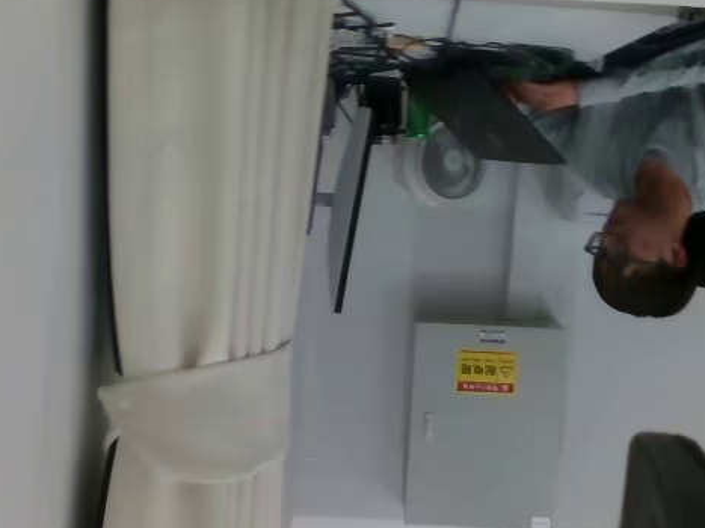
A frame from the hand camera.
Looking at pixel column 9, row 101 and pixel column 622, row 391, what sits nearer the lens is pixel column 9, row 101.
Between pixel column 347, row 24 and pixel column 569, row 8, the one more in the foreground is pixel column 569, row 8.
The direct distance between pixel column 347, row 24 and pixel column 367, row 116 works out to 0.29 m.
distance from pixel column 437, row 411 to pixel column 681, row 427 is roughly 0.85 m
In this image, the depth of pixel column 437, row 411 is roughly 3.25 m.
